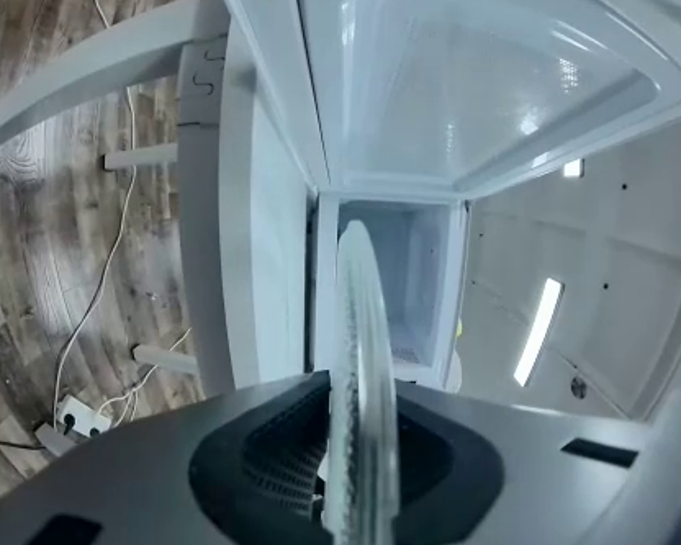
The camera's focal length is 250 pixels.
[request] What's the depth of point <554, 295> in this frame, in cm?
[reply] Estimated at 193.1 centimetres.
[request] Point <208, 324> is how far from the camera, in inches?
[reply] Roughly 7.2 inches from the viewpoint.
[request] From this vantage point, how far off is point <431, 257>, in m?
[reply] Roughly 0.494 metres.
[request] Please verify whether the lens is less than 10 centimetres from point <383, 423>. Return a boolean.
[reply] True
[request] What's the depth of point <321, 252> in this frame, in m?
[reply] The camera is 0.365 metres from point <321, 252>.
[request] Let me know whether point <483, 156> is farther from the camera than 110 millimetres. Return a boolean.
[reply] True
